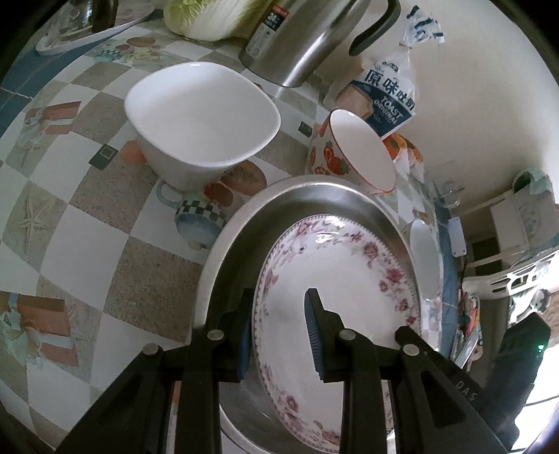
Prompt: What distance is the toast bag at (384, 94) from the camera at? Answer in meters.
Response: 0.247 m

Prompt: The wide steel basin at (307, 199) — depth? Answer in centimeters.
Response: 15.6 cm

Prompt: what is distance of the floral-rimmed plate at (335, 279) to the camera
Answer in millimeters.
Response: 175 mm

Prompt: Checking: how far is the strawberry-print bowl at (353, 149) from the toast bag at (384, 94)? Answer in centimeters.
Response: 12.6 cm

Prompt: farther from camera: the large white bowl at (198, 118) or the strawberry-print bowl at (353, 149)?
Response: the strawberry-print bowl

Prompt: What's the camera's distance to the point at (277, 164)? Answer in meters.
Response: 0.221 m

